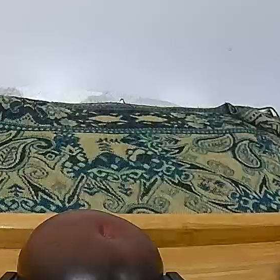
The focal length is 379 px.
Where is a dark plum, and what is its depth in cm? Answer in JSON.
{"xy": [90, 279], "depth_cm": 12.8}
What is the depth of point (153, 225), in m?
0.21
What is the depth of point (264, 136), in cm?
40.3
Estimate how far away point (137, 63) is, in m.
0.47
